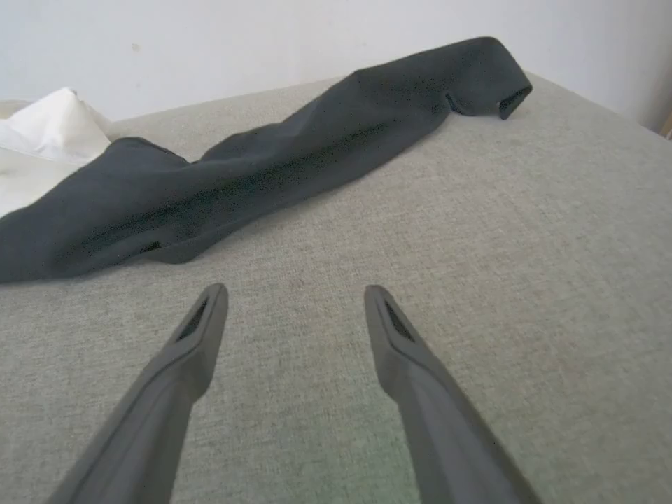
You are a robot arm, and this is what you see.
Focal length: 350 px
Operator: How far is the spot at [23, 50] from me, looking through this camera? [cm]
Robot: The depth is 38.8 centimeters.
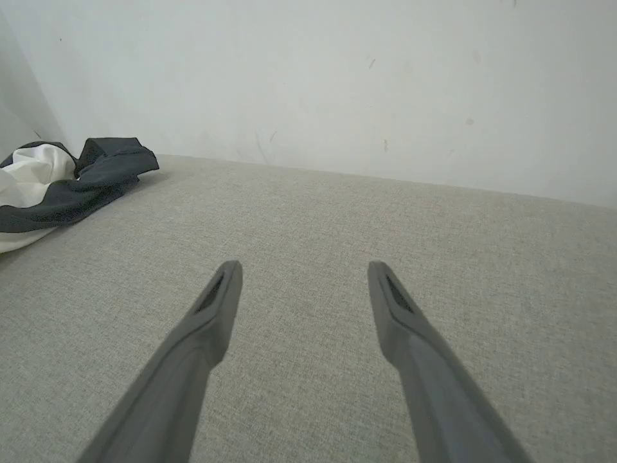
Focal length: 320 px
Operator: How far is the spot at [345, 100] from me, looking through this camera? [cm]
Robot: The depth is 52.2 centimeters.
